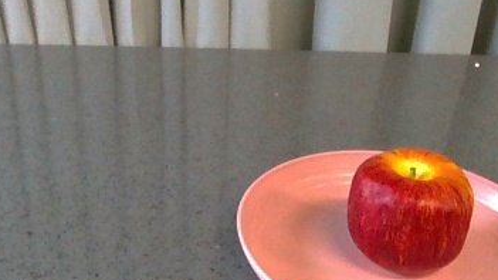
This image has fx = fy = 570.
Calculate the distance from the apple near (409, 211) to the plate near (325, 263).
6.9cm
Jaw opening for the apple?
6.7cm
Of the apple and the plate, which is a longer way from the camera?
The plate
